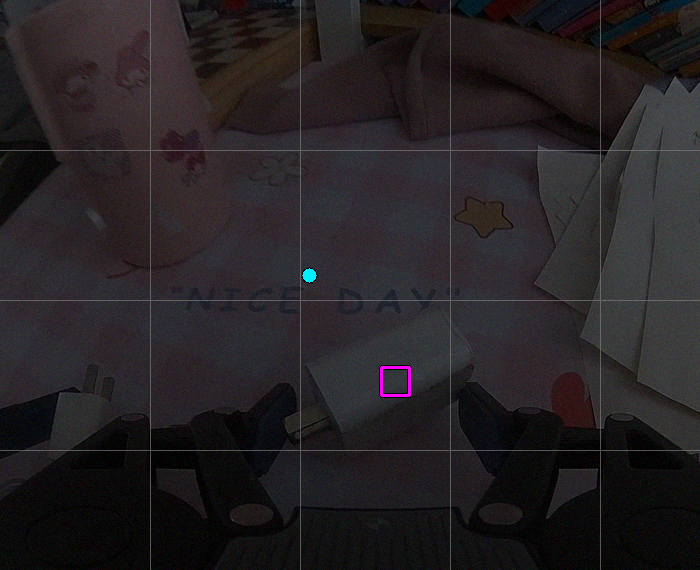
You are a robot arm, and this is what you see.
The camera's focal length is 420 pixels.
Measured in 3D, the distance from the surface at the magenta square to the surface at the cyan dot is 12.0 cm.
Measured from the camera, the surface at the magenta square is 11.3 cm away.
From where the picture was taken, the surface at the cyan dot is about 22.5 cm away.
